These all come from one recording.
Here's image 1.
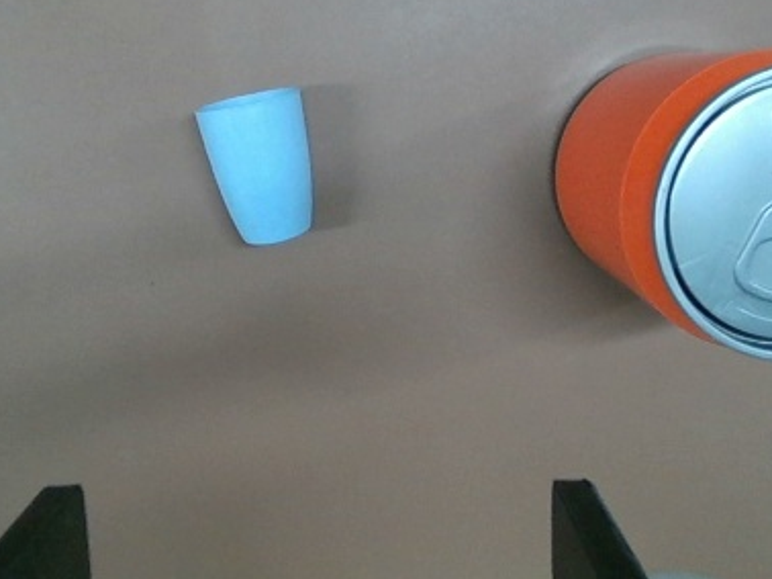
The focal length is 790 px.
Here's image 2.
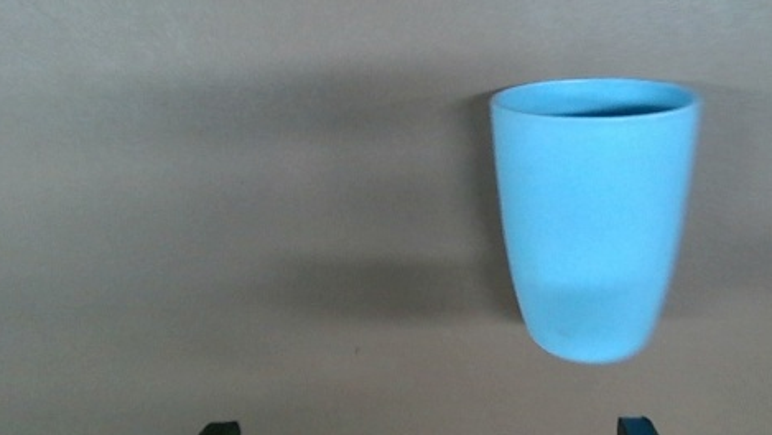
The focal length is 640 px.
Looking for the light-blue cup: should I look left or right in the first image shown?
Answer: left
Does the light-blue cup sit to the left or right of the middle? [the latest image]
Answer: right
